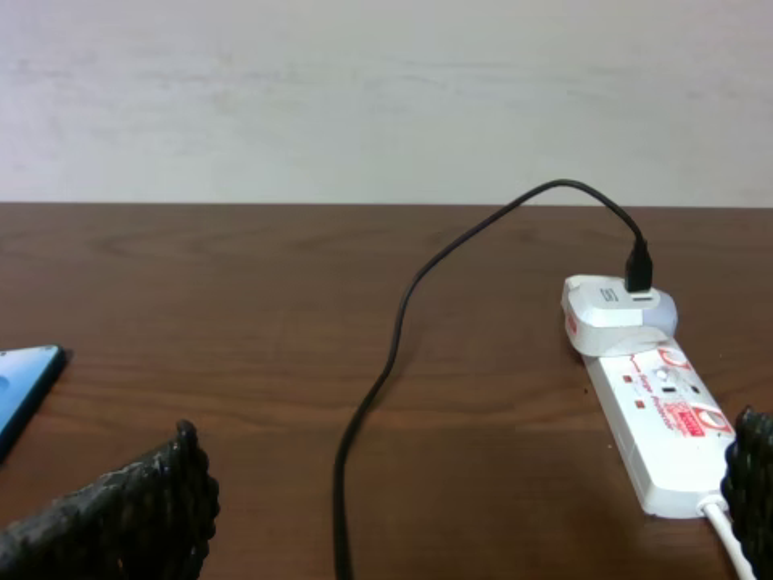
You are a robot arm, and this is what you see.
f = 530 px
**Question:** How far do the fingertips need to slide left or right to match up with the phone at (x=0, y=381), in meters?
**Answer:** left 0.295m

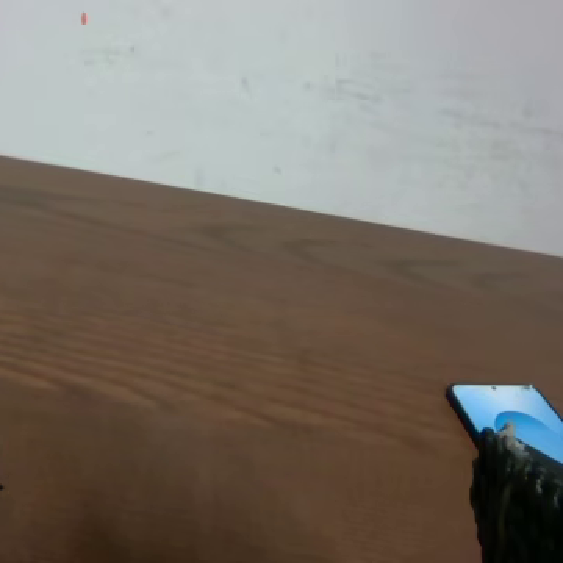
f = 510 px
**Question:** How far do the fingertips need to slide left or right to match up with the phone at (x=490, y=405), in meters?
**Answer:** right 0.178m

